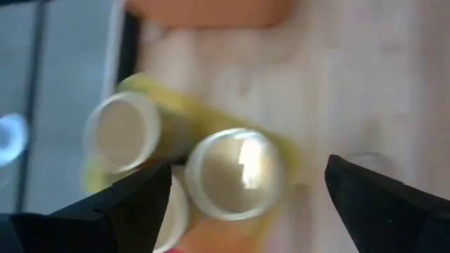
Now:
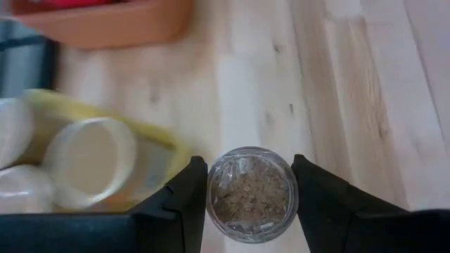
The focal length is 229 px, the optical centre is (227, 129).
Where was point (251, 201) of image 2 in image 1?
out of view
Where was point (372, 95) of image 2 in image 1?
out of view
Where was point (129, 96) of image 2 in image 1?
[216, 84]
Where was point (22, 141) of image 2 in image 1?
[152, 141]
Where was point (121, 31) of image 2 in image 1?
[214, 13]
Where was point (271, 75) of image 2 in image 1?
[379, 76]
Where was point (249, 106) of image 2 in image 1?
[351, 108]
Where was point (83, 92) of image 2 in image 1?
[166, 74]
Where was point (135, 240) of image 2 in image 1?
on the gripper
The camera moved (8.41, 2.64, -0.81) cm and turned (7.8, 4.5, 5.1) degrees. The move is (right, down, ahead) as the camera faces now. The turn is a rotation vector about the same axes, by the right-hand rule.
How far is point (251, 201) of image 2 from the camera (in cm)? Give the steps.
Match in image 1: out of view, so can't triangulate
Depth by eye ≈ 9.3 cm
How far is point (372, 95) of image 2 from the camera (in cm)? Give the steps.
Match in image 1: out of view, so can't triangulate
Depth by eye ≈ 23.6 cm
